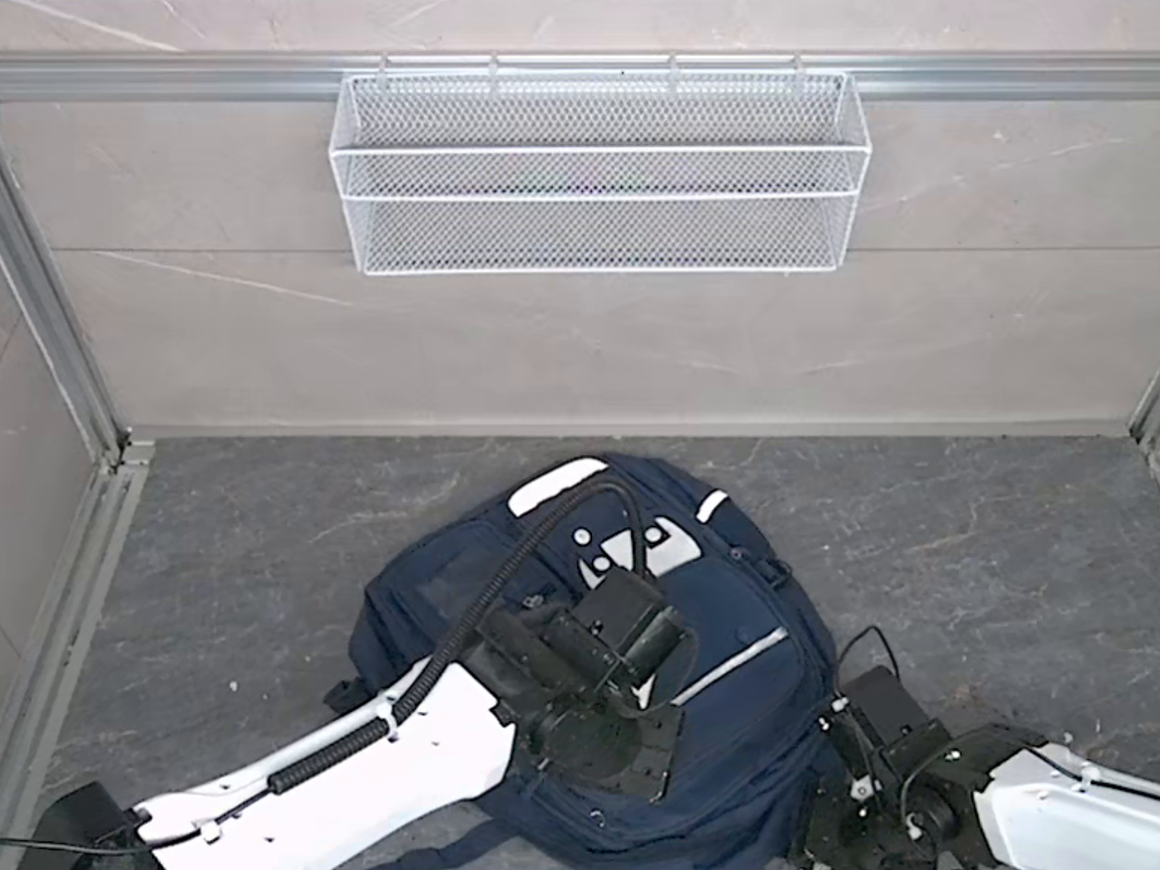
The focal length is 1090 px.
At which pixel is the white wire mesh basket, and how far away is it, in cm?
(422, 191), 95.6 cm
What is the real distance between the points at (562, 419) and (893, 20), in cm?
53.4
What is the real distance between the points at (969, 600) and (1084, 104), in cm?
46.8
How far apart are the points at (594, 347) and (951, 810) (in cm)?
68.4
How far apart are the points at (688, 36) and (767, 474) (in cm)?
46.3
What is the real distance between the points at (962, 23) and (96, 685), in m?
0.971
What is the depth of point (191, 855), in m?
0.456
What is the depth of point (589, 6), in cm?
90.1
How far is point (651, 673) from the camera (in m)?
0.664
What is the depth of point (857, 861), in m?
0.799
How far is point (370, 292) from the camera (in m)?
1.134
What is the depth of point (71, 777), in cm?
97.1
